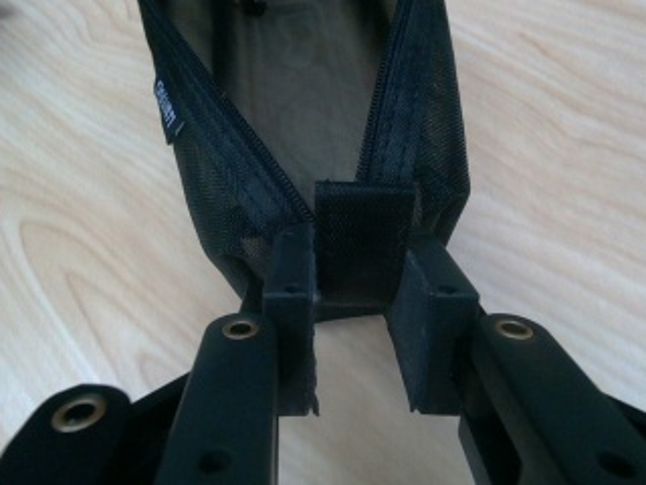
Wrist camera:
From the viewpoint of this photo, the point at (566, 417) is 5.4 cm away.
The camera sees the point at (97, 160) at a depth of 20.1 cm.
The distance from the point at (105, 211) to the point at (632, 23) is 26.4 cm.
